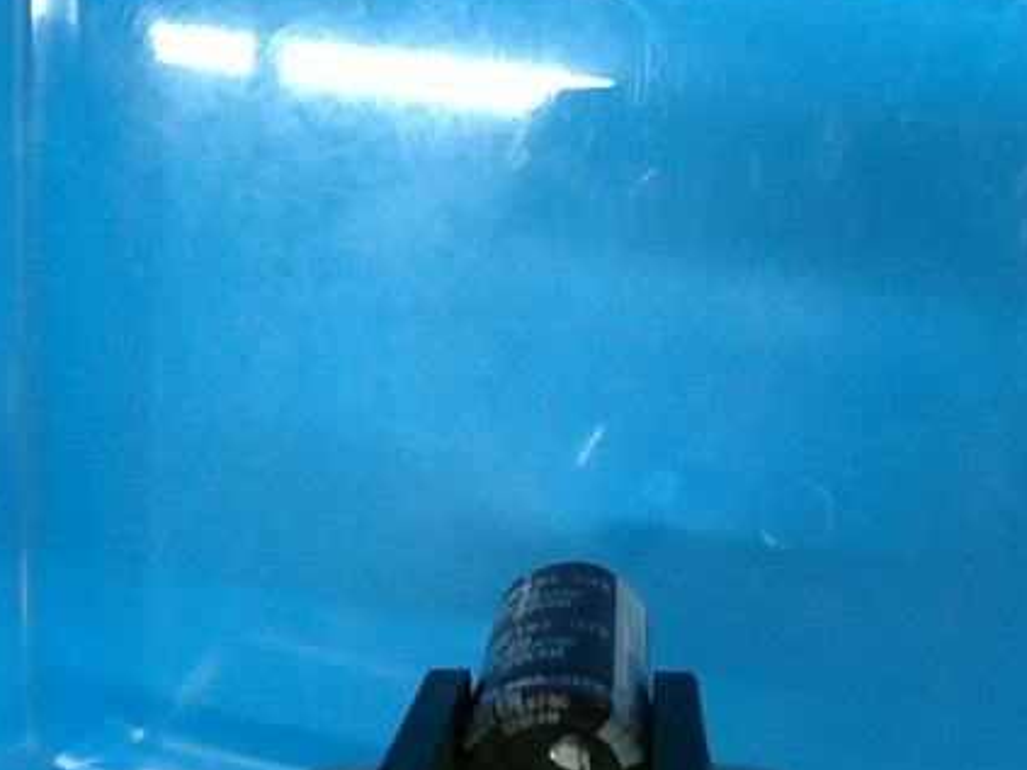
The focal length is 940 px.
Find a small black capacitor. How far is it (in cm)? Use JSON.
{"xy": [554, 686], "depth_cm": 13.7}
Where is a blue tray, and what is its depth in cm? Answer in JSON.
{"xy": [683, 246], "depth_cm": 18.6}
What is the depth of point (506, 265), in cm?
19.1
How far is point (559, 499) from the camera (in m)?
0.20
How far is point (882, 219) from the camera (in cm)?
18.2
